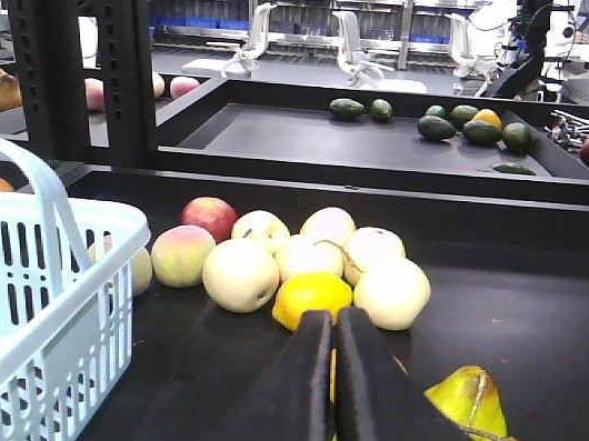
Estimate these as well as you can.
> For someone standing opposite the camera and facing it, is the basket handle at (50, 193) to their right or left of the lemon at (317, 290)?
right
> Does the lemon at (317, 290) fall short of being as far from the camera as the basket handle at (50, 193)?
no
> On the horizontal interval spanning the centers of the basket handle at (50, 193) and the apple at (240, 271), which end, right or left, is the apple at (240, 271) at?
right
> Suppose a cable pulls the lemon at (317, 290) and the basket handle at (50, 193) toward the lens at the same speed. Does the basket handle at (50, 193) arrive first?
yes
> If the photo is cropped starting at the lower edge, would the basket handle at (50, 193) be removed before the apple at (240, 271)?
no
